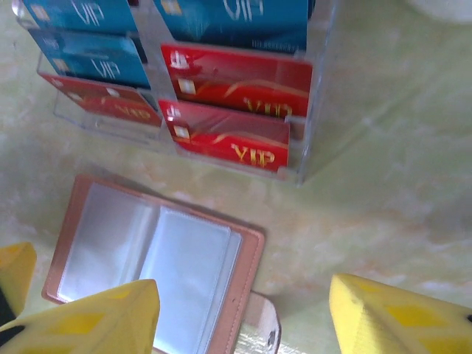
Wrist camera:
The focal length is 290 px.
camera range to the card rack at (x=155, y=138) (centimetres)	23
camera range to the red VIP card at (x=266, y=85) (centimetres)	15
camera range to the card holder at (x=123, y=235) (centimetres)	22
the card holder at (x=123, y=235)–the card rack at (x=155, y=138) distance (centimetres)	8
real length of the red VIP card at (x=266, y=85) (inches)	3
